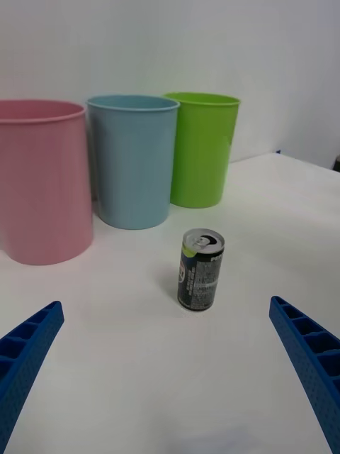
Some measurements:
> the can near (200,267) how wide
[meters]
0.050
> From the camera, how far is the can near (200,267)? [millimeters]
338
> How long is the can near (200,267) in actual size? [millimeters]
111
